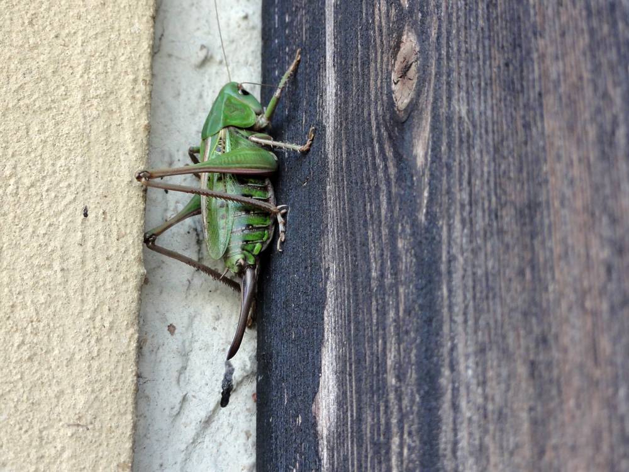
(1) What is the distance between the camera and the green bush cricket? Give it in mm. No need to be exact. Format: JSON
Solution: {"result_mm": 182}
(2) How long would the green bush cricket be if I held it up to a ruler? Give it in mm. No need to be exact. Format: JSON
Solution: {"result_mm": 65}
